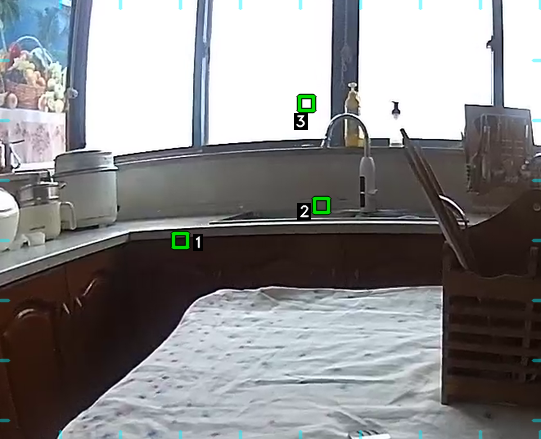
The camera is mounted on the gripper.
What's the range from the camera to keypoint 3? 2.61 m
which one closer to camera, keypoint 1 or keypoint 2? keypoint 1
